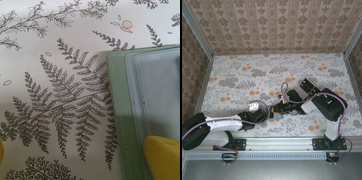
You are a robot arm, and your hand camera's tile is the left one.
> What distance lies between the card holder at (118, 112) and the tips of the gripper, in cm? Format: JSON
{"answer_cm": 3.6}
